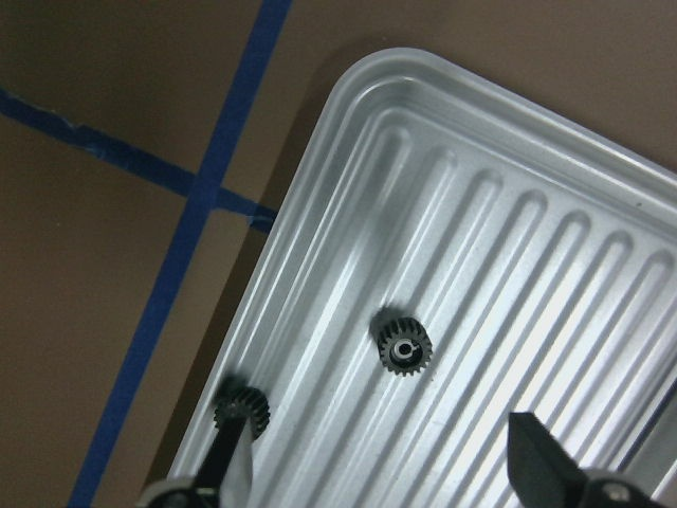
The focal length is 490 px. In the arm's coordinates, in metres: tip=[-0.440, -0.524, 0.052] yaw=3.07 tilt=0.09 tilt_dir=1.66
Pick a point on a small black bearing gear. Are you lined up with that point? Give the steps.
Small black bearing gear: pixel (405, 346)
Going straight down, the gripper lands at: (367, 370)
Offset right in the picture ≈ 0.015 m
Offset up in the picture ≈ 0.014 m
Picture right, in the arm's axes = (cos(yaw), sin(yaw)) = (cos(3.07), sin(3.07)) = (-0.997, 0.072)
Picture up, in the arm's axes = (-sin(yaw), cos(yaw)) = (-0.072, -0.997)
Move = offset right * picture right + offset up * picture up = 0.015 * (-0.997, 0.072) + 0.014 * (-0.072, -0.997) = (-0.016, -0.013) m
Goal = tip + move = (-0.440, -0.524) + (-0.016, -0.013) = (-0.456, -0.537) m
Distance to move = sqrt((-0.016)^2 + (-0.013)^2) = 0.021 m
Lined up (within 0.02 m)? 0.021 >= 0.02, so no
